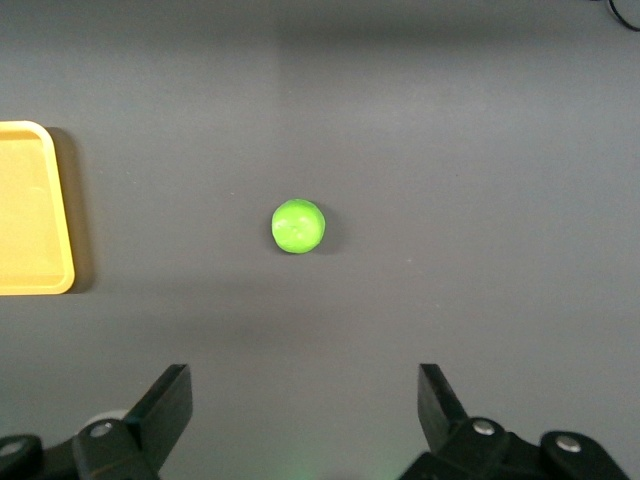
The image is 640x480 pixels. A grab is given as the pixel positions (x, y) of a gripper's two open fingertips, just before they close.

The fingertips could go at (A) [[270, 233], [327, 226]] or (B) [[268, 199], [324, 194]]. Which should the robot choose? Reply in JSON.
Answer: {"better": "A", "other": "slips"}

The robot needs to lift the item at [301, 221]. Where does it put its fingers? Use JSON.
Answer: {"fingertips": [[271, 207], [325, 243]]}

